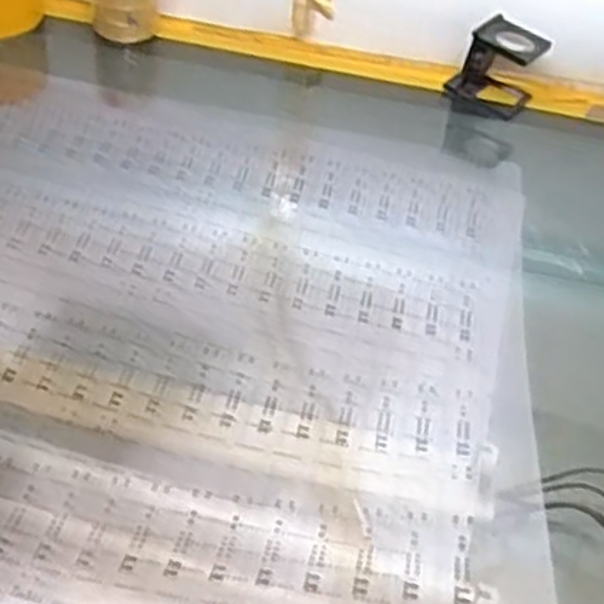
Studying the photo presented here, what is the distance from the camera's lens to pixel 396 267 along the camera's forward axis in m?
0.52

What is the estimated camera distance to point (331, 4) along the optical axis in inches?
26.85

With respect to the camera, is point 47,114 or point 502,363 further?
point 47,114

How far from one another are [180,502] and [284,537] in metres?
0.05

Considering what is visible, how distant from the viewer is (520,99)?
68.2 cm

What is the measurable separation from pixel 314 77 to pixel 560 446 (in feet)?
1.12

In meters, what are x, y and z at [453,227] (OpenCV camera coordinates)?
(0.092, -0.045, 0.557)

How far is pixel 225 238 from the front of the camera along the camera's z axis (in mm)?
519

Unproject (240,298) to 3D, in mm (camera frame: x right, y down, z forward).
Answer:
(-34, -2, 486)

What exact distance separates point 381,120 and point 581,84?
0.15 metres

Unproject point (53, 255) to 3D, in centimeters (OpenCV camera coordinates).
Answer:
(-13.8, -2.6, 49.0)

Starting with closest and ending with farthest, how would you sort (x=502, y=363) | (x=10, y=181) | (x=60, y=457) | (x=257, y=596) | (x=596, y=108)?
(x=257, y=596)
(x=60, y=457)
(x=502, y=363)
(x=10, y=181)
(x=596, y=108)

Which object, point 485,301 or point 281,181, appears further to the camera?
point 281,181

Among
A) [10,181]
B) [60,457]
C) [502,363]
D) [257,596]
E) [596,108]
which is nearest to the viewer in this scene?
[257,596]

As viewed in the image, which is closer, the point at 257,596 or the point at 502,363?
the point at 257,596

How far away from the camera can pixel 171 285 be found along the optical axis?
1.597 feet

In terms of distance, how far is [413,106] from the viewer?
0.71 meters

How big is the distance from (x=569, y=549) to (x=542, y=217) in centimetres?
26.5

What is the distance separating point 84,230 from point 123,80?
0.768 feet

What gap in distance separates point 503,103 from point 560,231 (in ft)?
0.39

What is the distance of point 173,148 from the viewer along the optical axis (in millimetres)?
583

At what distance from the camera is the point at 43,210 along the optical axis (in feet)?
1.70

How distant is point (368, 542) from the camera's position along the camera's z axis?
1.145 ft
